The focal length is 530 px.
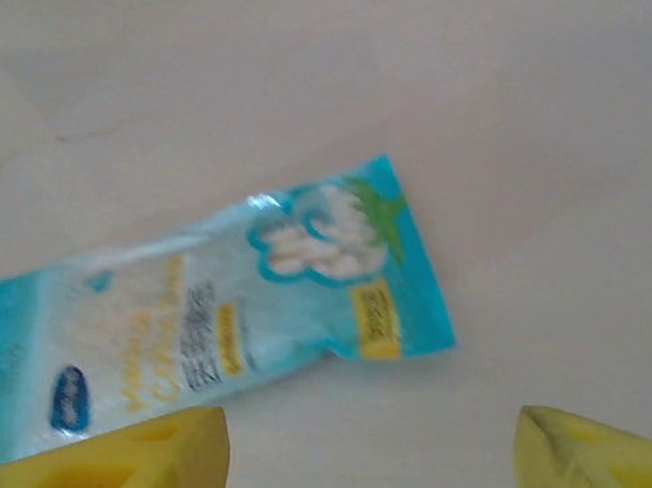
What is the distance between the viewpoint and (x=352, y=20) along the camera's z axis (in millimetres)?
301

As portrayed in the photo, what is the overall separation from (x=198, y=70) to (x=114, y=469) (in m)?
0.261

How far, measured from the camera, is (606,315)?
177 millimetres

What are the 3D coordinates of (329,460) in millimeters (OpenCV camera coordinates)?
(1, 69, 168)

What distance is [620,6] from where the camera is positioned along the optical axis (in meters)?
0.270

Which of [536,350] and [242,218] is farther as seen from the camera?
[242,218]

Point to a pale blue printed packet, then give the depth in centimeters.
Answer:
[218, 326], 18.0 centimeters

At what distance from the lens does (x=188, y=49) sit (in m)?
0.311

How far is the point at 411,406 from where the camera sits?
172 mm

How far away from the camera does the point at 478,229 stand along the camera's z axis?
0.206 metres

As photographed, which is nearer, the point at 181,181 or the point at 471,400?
the point at 471,400

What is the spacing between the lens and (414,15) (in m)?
0.294

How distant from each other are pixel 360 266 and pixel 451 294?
1.40 inches

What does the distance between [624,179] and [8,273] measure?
0.861 ft

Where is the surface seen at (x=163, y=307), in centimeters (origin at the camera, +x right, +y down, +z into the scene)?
(-5.8, 2.3, 19.5)

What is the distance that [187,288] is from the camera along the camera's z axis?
0.199 meters

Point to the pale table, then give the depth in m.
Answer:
[583,123], 0.228 m

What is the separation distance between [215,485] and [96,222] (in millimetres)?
184

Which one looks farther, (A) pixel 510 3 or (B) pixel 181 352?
(A) pixel 510 3
